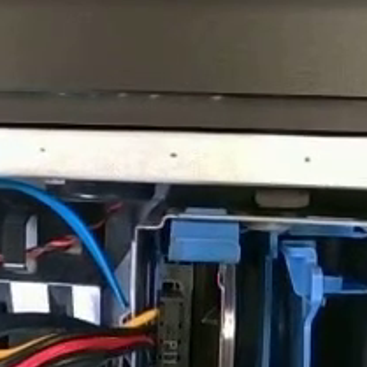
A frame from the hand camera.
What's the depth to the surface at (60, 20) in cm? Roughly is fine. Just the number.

15

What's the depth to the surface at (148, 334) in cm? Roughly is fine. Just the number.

16

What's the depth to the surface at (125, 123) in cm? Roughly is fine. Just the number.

15

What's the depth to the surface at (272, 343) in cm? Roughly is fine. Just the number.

20

